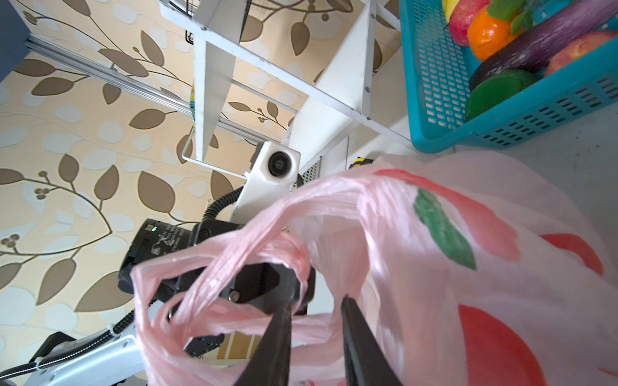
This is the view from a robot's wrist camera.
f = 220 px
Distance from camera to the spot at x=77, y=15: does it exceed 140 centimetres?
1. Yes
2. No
2.
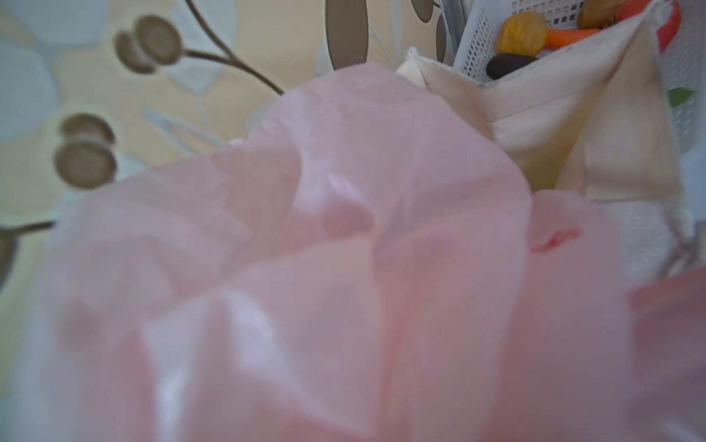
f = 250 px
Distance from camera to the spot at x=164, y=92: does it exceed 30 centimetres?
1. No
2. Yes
1.
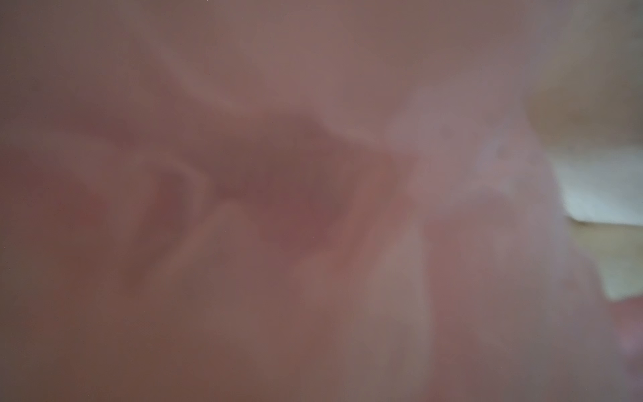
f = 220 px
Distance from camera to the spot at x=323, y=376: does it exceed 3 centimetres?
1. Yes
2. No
1.
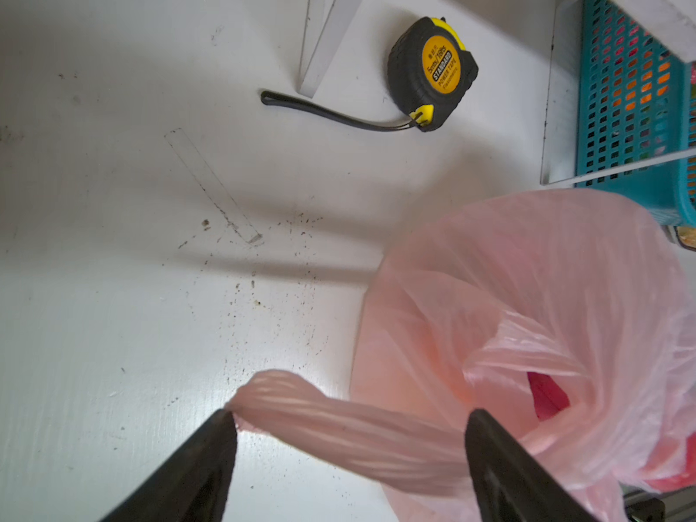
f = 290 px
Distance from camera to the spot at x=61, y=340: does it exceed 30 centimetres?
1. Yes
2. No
2.
